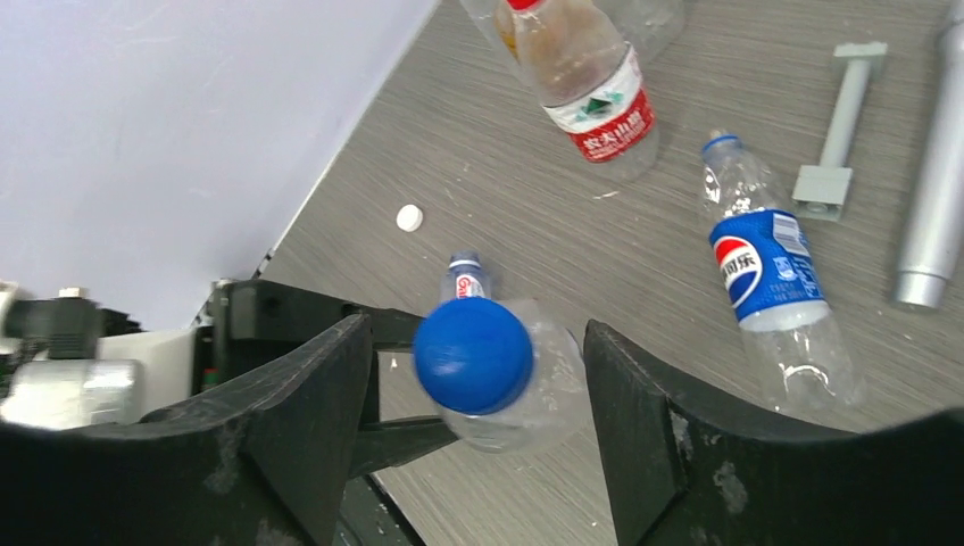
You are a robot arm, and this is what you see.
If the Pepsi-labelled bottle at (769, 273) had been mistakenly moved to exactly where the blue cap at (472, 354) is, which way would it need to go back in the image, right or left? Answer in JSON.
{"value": "right"}
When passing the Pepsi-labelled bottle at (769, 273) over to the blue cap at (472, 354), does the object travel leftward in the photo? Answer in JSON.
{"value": "yes"}
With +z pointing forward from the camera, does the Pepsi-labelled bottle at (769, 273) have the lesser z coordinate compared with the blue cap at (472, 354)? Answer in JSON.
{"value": "no"}
